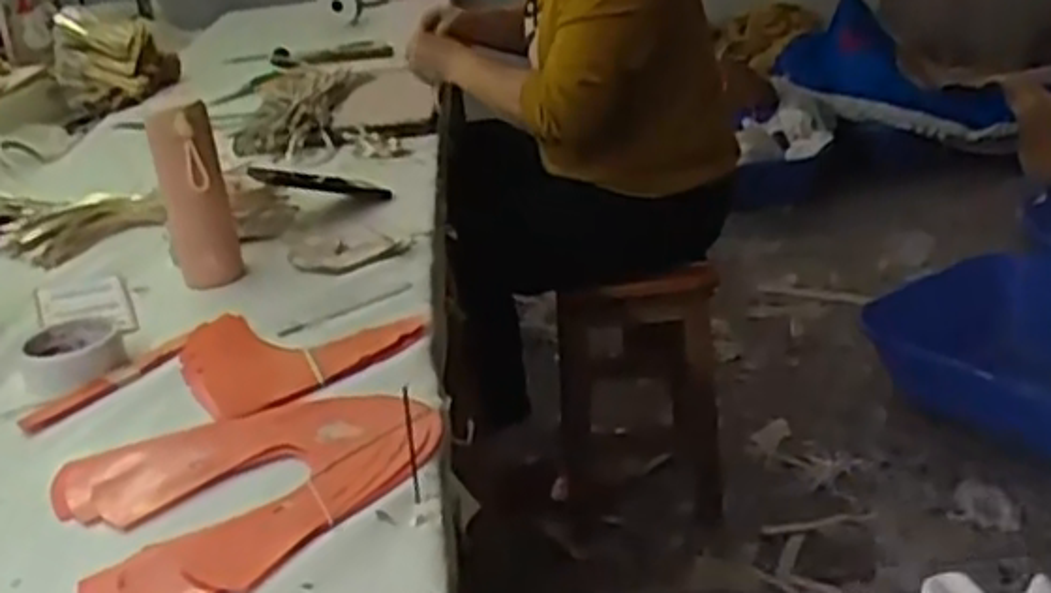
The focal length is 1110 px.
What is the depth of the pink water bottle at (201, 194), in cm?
116.1
